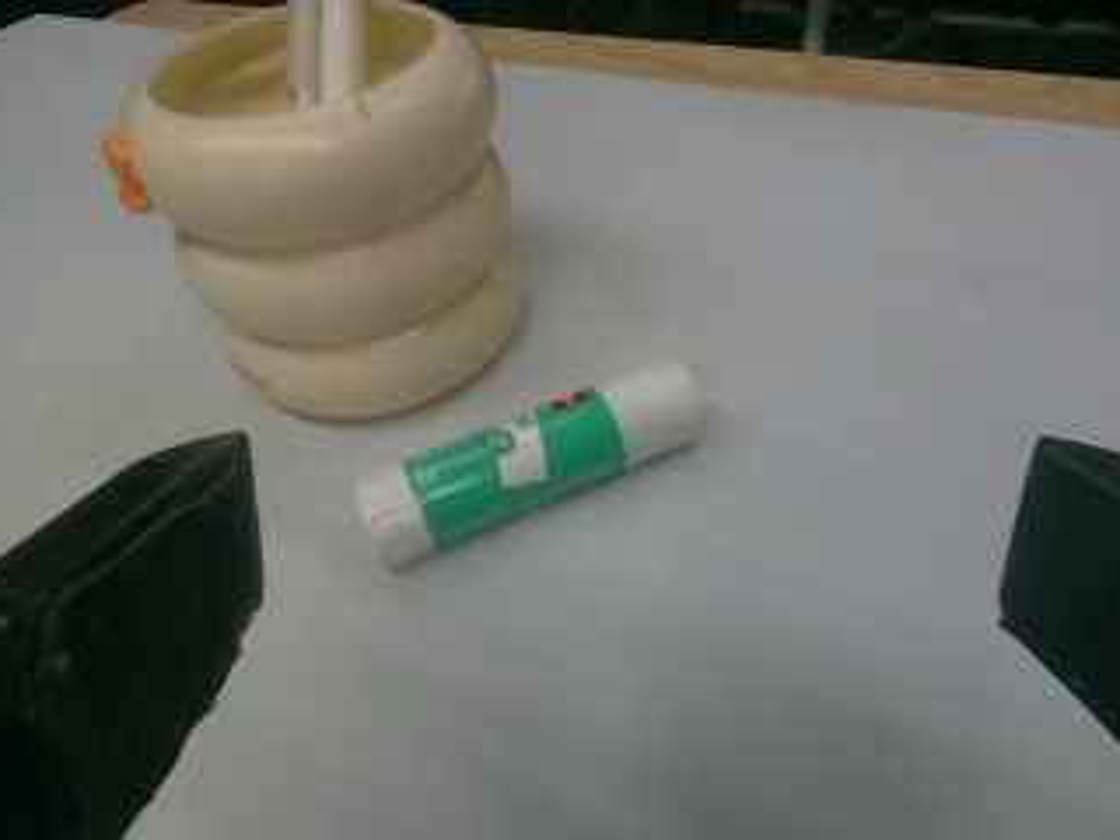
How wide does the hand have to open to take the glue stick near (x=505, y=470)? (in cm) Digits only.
2.3
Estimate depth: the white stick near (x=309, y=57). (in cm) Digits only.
22.1
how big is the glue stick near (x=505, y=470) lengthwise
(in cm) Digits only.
9.4
